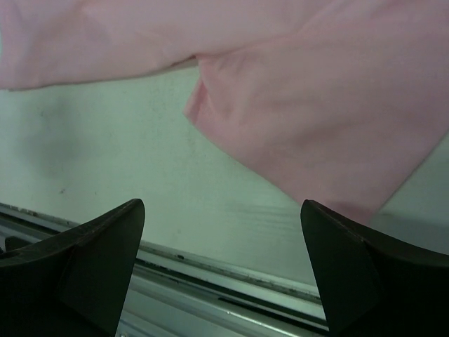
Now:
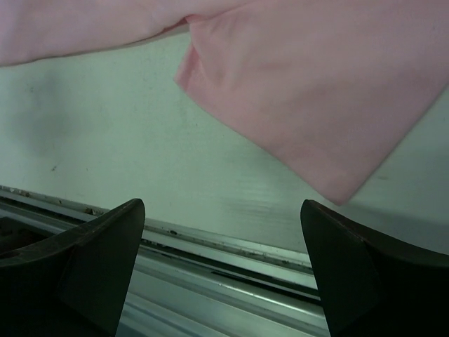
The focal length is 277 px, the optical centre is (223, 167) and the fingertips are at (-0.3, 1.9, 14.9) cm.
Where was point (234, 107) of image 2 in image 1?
[242, 141]
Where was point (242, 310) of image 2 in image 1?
out of view
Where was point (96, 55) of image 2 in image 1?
[106, 84]
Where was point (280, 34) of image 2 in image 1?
[287, 75]
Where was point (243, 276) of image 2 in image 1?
[250, 304]
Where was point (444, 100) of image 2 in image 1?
out of view
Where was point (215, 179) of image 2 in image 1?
[222, 208]
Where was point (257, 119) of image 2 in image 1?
[264, 153]
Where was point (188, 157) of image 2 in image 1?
[196, 186]
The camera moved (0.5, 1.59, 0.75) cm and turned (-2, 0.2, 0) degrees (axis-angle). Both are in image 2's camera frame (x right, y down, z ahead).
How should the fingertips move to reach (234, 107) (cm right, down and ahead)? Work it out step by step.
Match in image 1: (242, 141)
Lens distortion: small
With the camera's turn undone = (242, 141) rotated by (2, -0.2, 0) degrees = (241, 131)
Parallax in y = 131 − 107 = 24 px
Pixels from centre = 131 − 167 = -36 px
Depth = (focal length × move down − pixels from centre × move ahead) ÷ parallax = (277 × 1.59 − (-36) × 0.75) ÷ 24 = (440.43 − (-27)) ÷ 24 = 467.43 ÷ 24 = 19.5 cm
Right of the camera = (x − centre x) × depth ÷ focal length = (234 − 223) × 19.5 ÷ 277 = 0.8 cm
Down from the camera = (y − centre y) × depth ÷ focal length = (107 − 167) × 19.5 ÷ 277 = -4.2 cm
Offset = (right, down, depth) − fingertips = (0.8, -4.2, 19.5) − (-0.3, 1.9, 14.9) = (1.1, -6.1, 4.6) cm
Between the fingers? no
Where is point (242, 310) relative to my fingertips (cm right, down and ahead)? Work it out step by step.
Match in image 1: out of view, so can't triangulate
Estimated depth ≈ 21.9 cm
Right of the camera = (x − centre x) × depth ÷ focal length = (242 − 223) × 21.9 ÷ 277 = 1.5 cm
Down from the camera = (y − centre y) × depth ÷ focal length = (310 − 167) × 21.9 ÷ 277 = 11.3 cm
Offset = (right, down, depth) − fingertips = (1.5, 11.3, 21.9) − (-0.3, 1.9, 14.9) = (1.8, 9.4, 7.0) cm
Between the fingers? no
